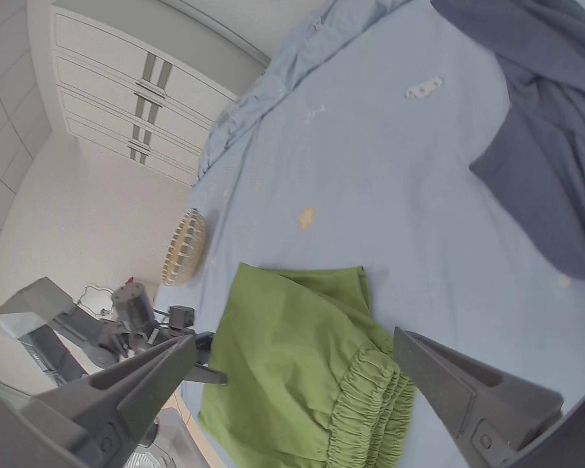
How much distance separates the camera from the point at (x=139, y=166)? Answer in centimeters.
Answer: I'd say 219.5 cm.
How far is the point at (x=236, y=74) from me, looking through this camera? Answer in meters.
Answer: The camera is 1.229 m from the point at (x=236, y=74).
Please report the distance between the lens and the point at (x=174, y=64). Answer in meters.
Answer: Around 0.985 m.
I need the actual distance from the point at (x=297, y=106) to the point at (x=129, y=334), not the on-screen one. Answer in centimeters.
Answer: I get 59.7 cm.
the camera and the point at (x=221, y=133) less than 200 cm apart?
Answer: yes
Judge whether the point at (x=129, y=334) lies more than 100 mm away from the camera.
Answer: yes
